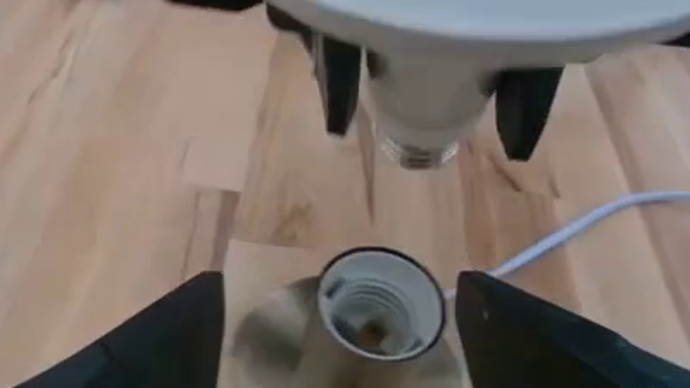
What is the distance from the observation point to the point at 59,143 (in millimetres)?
294

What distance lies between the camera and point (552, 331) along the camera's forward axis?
0.263 ft

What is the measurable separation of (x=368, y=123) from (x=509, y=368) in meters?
0.266

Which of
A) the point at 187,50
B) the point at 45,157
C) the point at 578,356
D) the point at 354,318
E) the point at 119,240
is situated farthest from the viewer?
the point at 187,50

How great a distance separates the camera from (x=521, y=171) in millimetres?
340

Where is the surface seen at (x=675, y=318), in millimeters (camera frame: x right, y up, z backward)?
(162, -61, -288)

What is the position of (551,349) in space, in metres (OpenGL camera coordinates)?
(0.028, -0.021, -0.077)

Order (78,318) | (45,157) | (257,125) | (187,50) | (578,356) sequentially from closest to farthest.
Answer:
(578,356), (78,318), (45,157), (257,125), (187,50)

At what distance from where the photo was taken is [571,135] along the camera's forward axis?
0.370m

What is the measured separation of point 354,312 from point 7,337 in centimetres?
15.1

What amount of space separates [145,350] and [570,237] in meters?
0.283

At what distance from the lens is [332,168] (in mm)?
316

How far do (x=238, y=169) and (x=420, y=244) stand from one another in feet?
0.343

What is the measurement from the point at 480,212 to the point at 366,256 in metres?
0.143

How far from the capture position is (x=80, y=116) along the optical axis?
1.017 feet

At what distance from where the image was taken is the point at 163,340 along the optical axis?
0.236 ft

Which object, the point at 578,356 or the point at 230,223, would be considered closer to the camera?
the point at 578,356

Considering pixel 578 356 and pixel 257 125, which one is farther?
pixel 257 125

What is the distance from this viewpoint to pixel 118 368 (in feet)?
0.209

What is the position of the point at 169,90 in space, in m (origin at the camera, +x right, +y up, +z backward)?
(-0.108, 0.064, -0.337)

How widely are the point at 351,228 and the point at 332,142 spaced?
2.49 inches

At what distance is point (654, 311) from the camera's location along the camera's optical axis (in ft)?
0.946

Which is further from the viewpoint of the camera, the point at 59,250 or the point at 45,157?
the point at 45,157
